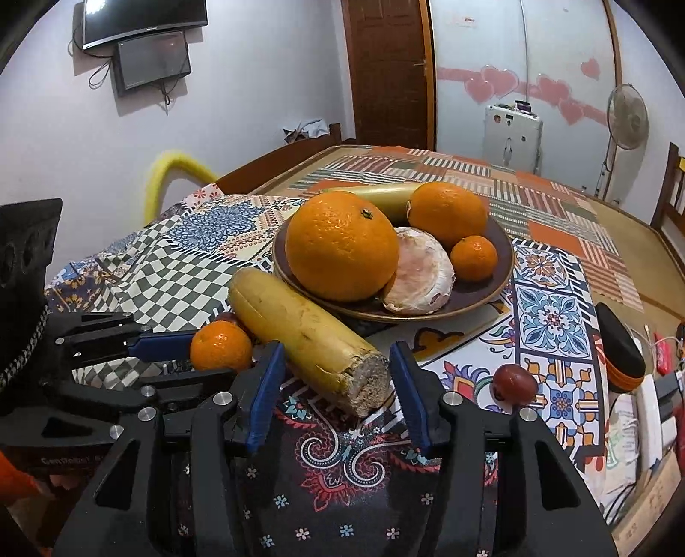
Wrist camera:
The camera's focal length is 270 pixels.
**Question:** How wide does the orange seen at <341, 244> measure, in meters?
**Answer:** I'd put it at 0.063m.

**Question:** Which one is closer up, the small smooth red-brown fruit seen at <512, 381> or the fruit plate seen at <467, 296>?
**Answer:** the small smooth red-brown fruit

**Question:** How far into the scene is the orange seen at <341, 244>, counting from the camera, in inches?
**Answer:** The camera is 5.1in from the orange seen at <341, 244>.

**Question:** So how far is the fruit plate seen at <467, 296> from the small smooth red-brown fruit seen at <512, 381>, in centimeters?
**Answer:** Straight line: 5.9cm.

